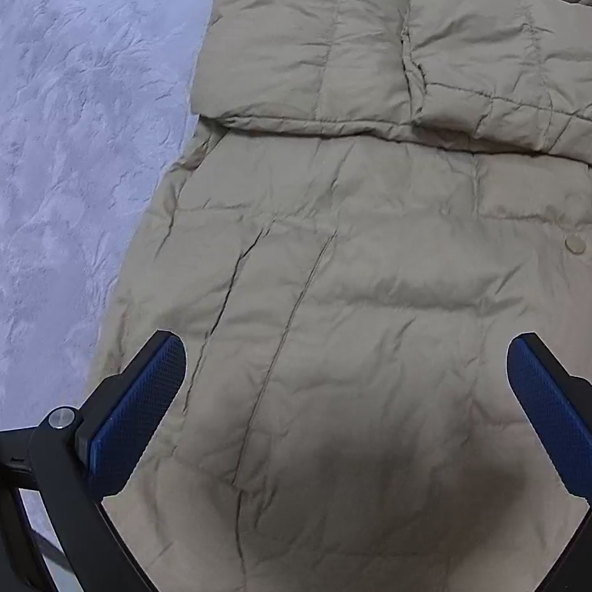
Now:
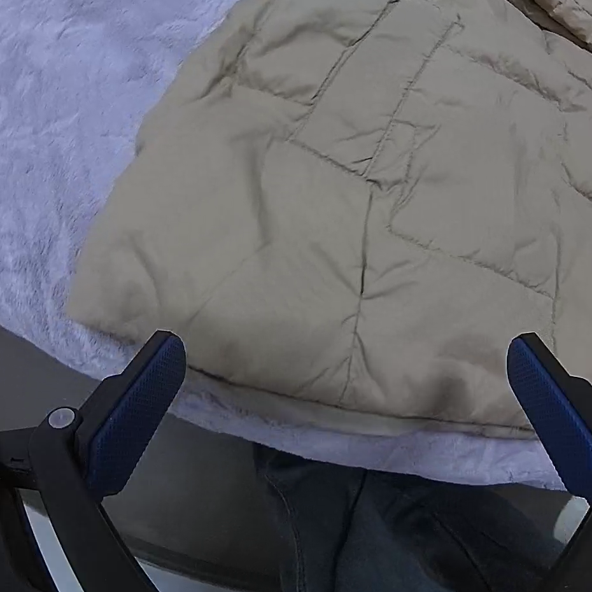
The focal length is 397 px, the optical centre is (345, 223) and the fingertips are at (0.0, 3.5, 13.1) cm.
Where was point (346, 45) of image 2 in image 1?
[199, 345]
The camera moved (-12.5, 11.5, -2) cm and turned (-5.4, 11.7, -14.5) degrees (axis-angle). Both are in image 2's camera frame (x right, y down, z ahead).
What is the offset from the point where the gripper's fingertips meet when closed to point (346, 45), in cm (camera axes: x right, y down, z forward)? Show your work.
Same point in image 1: (199, 345)
Lens distortion: significant, but it mostly cancels in the depth
With the camera's turn undone = (199, 345) rotated by (5.4, -11.7, 14.5) degrees = (78, 262)
Shift in x = 78 - 346 = -268 px
Pixels from centre = 78 - 345 = -267 px
Depth = (focal length * move right - pixels from centre * move ahead) / shift = (397 * (-12.5) - (-267) * (-2)) / (-268) = (-4962.5 - 534) / (-268) = -5496.5 / (-268) = 20.5 cm
Right of the camera: about 0.1 cm
Down from the camera: about -9.9 cm
Offset = (right, down, depth) - fingertips = (0.1, -9.9, 20.5) - (0.0, 3.5, 13.1) = (0.1, -13.4, 7.4) cm
Between the fingers? no
